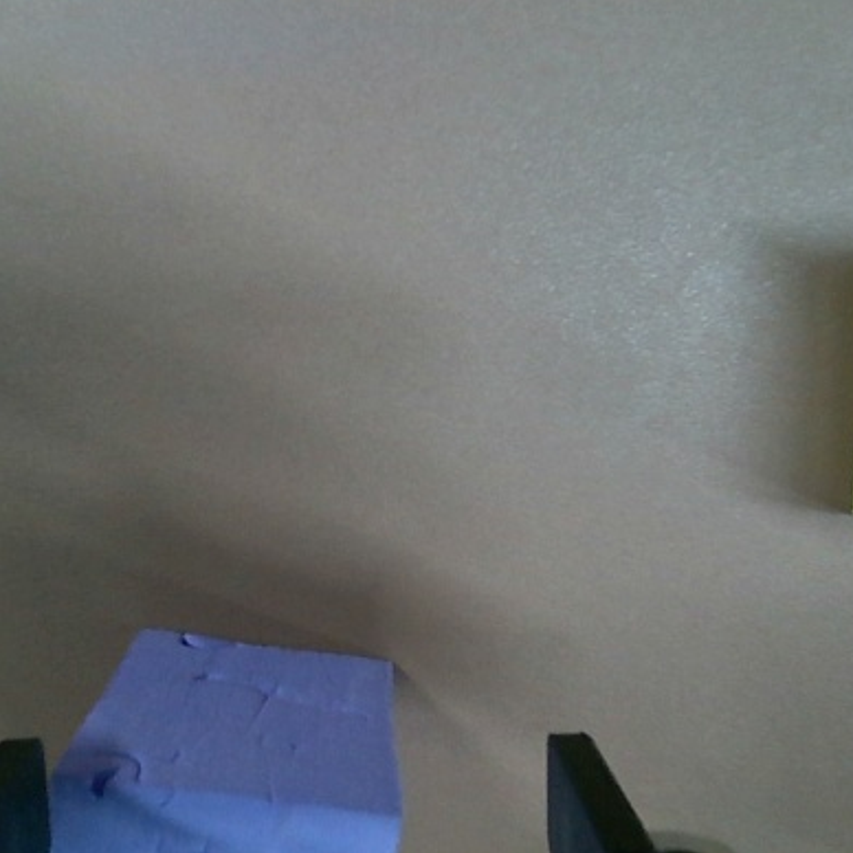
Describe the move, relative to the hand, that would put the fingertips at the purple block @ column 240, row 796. 0.009 m to the left, then 0.001 m down, then 0.017 m back
